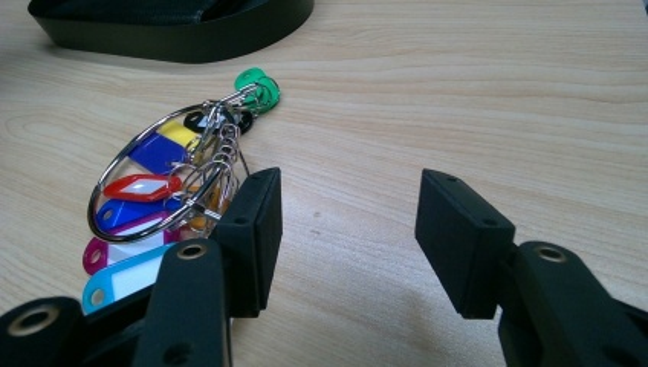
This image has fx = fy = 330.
How far is pixel <193, 234> from where the picture was taken? In inches, please.
~5.9 inches

Pixel <34, 213> and pixel <601, 138>: distance? In inches, please.
~11.4 inches

Tell me if pixel <569, 219> is nearer to the camera than 2 inches. (yes/no)
No

what is distance of pixel <613, 68> to the camera
In inches, please.
~7.2 inches

